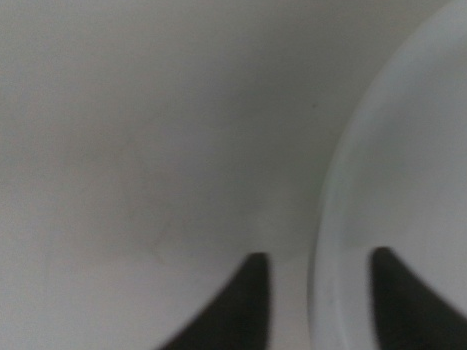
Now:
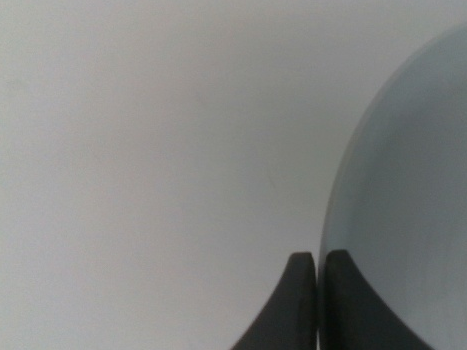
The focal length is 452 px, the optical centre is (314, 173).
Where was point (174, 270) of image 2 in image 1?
out of view
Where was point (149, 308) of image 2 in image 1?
out of view
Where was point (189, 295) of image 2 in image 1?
out of view
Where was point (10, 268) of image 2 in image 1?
out of view
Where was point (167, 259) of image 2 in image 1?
out of view
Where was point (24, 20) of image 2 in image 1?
out of view
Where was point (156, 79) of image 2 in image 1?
out of view
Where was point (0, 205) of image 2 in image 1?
out of view
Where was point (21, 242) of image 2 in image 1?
out of view
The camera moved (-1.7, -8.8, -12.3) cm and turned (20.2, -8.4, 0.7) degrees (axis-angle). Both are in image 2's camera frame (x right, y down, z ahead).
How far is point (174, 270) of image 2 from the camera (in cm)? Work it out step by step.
Same point in image 1: out of view, so can't triangulate
Estimated depth ≈ 25.4 cm
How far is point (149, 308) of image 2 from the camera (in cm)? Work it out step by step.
Same point in image 1: out of view, so can't triangulate
Estimated depth ≈ 24.6 cm
